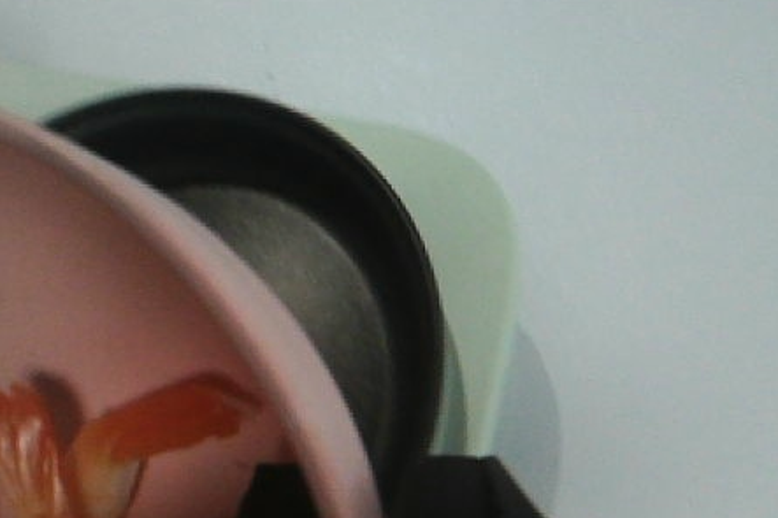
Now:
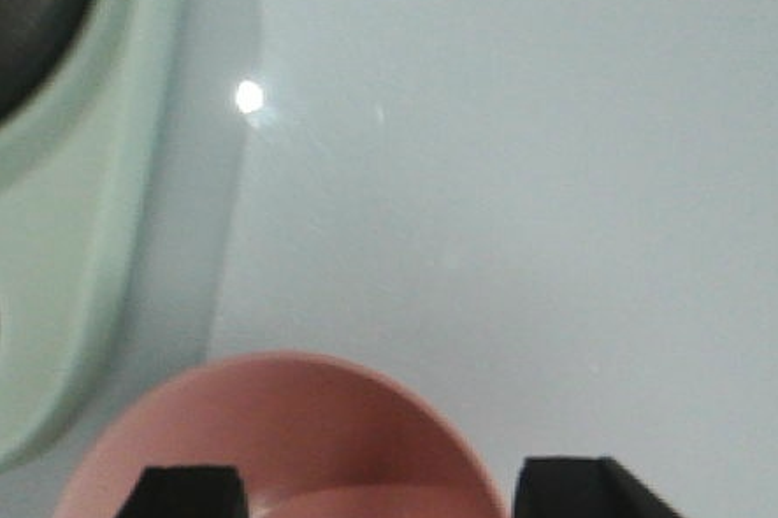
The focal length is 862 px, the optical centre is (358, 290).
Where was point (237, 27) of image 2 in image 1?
[526, 427]
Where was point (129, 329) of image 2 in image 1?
out of view
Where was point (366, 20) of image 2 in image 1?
[691, 437]
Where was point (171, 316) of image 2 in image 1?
out of view
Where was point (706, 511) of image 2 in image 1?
out of view
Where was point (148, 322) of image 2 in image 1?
out of view
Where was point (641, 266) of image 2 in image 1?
out of view
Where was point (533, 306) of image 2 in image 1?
out of view
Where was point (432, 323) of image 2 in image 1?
out of view
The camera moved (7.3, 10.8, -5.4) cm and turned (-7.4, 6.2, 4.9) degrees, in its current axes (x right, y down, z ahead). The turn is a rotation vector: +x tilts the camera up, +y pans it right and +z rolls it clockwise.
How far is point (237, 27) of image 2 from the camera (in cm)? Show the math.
Same point in image 1: (526, 427)
Lens distortion: small
Corrected for the turn = (526, 427) rotated by (7.4, -6.2, -4.9) degrees = (436, 303)
Disparity in y = 303 - 27 = 276 px
Pixels from centre = 303 - 290 = 13 px
Depth = (focal length * move down - pixels from centre * move ahead) / disparity = (862 * 10.8 - 13 * (-5.4)) / 276 = (9309.6 - (-70.2)) / 276 = 9379.8 / 276 = 34.0 cm
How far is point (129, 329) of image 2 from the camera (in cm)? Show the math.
Same point in image 1: out of view, so can't triangulate
Estimated depth ~ 31.0 cm
